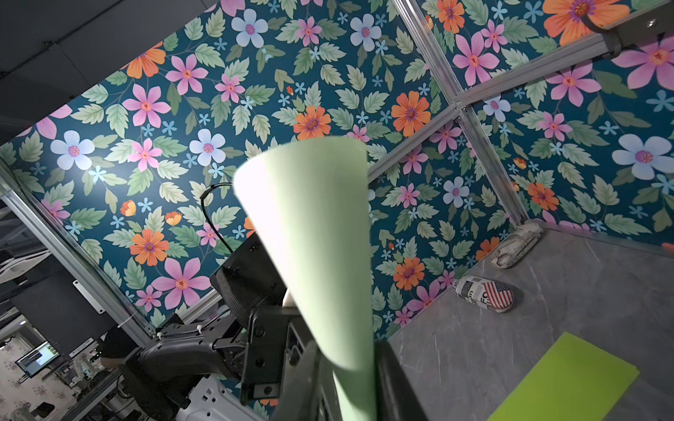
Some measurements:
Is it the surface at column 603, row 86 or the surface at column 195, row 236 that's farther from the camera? surface at column 195, row 236
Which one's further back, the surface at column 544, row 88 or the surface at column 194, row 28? surface at column 194, row 28
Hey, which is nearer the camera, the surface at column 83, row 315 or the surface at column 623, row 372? surface at column 623, row 372
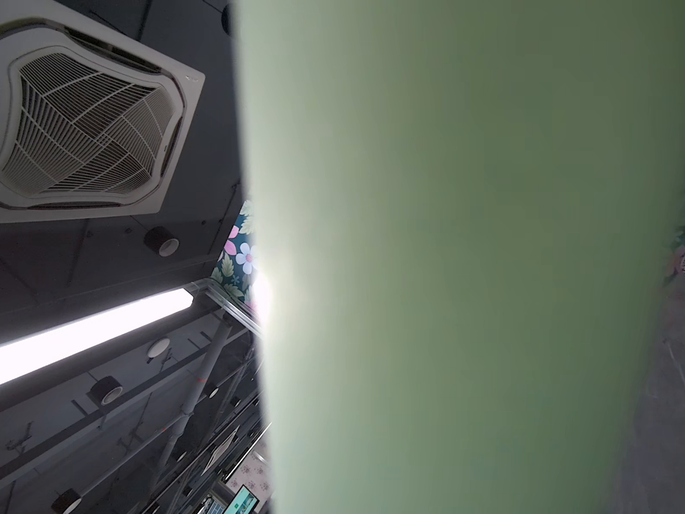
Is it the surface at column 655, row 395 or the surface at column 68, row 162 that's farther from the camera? surface at column 68, row 162
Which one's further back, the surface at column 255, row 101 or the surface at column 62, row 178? surface at column 62, row 178
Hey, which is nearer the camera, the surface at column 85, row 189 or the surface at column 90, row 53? surface at column 90, row 53
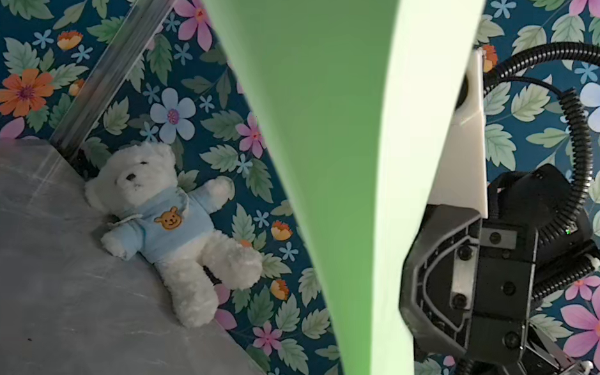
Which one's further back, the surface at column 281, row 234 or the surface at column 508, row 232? surface at column 281, row 234
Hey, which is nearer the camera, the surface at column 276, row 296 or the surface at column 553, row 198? surface at column 553, row 198
